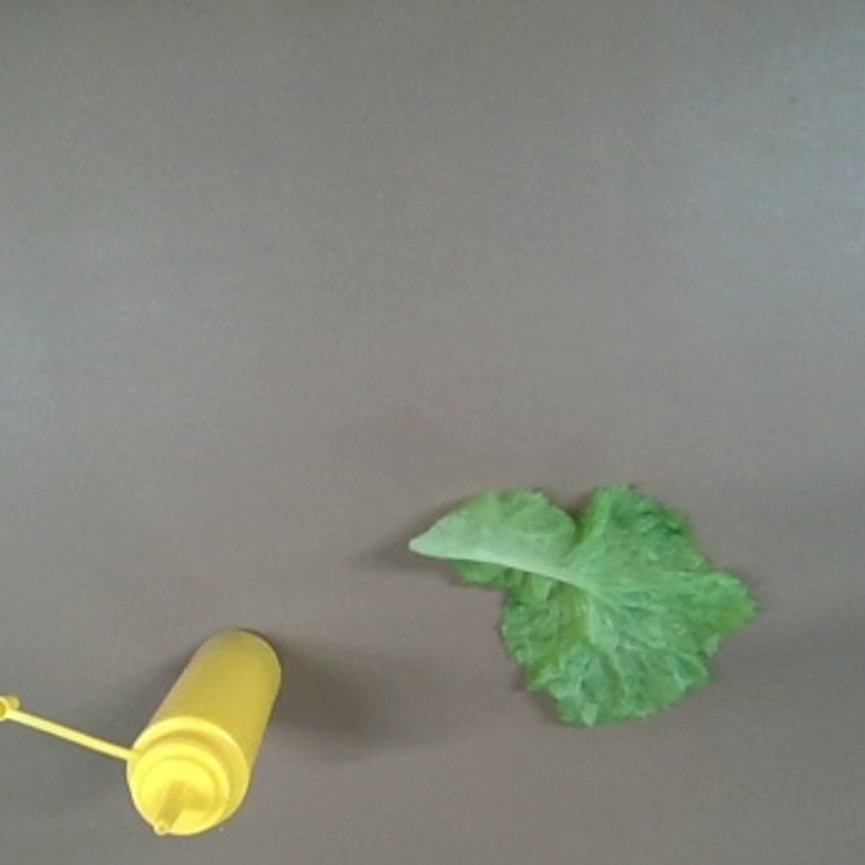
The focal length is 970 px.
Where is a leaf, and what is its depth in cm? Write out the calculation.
Location: (617, 612)
Opposite edges: (513, 491), (686, 693)
Apparent size = sqrt((686 - 513)^2 + (693 - 491)^2) = 266 px
Real size: about 13.9 cm
Depth = focal length * real size / apparent size = 970 * 13.9 / 266 = 50.7 cm
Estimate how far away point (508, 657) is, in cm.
50.2
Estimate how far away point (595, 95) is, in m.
0.449
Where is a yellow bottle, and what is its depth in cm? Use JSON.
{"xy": [192, 759], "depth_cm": 36.4}
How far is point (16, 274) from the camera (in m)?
0.476
